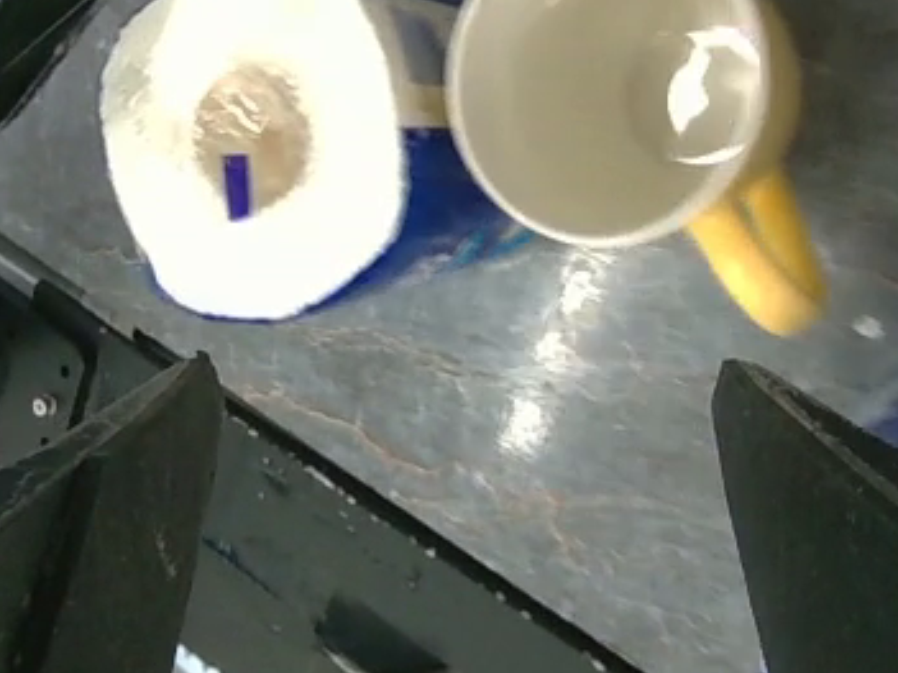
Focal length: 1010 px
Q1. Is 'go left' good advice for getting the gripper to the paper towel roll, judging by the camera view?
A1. yes

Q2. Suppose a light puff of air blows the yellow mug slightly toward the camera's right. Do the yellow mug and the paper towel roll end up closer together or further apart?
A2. further apart

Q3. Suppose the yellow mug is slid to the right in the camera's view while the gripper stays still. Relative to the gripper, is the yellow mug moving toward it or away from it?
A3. away from it

